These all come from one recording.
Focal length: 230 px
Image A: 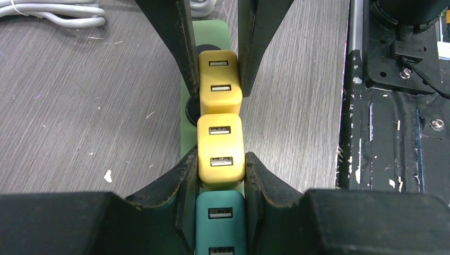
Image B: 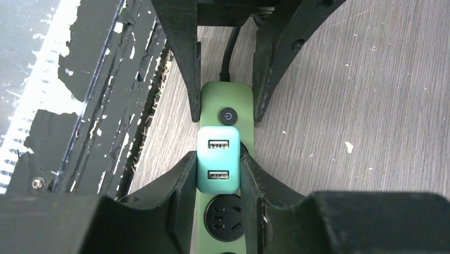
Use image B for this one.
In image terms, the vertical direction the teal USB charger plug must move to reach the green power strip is up.
